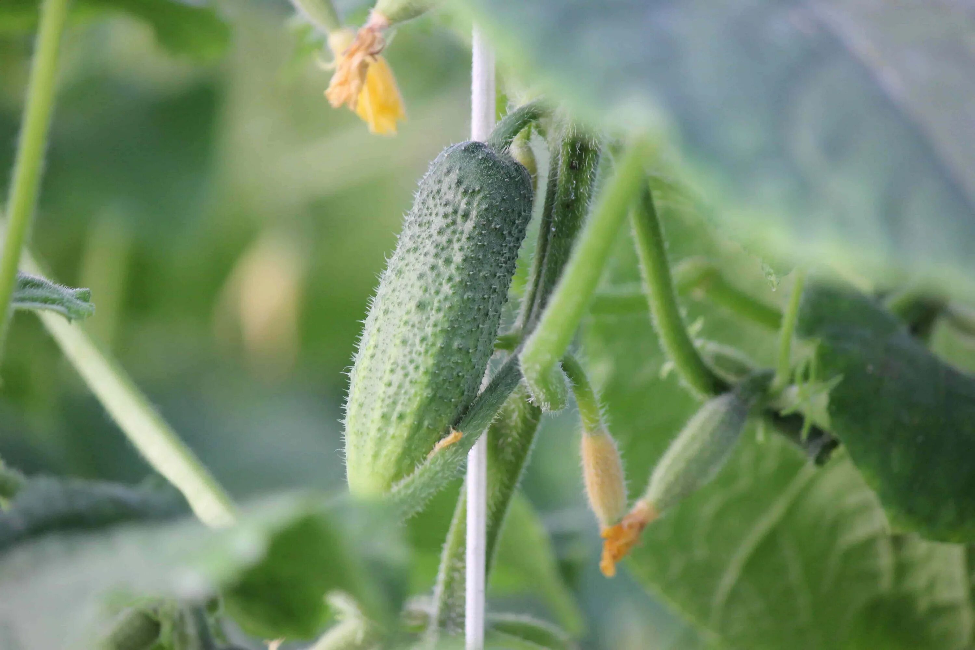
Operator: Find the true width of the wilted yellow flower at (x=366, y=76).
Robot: 0.7 inches
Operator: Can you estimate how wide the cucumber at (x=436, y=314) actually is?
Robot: 1.2 inches
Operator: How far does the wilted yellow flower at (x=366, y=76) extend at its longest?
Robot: 1.1 inches
